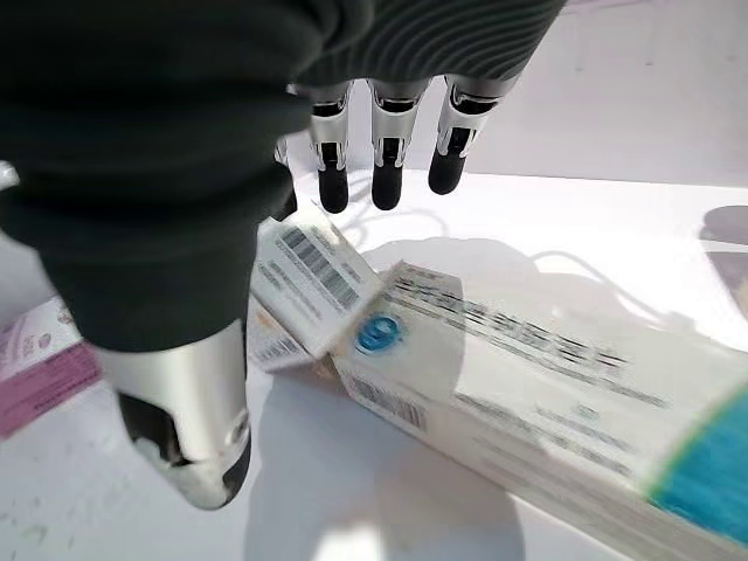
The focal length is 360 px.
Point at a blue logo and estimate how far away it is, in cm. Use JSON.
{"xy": [380, 332], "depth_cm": 12.3}
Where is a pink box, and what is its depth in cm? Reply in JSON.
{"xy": [48, 365], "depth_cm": 17.5}
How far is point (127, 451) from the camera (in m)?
0.13
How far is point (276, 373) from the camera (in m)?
0.15
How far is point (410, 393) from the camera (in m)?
0.11
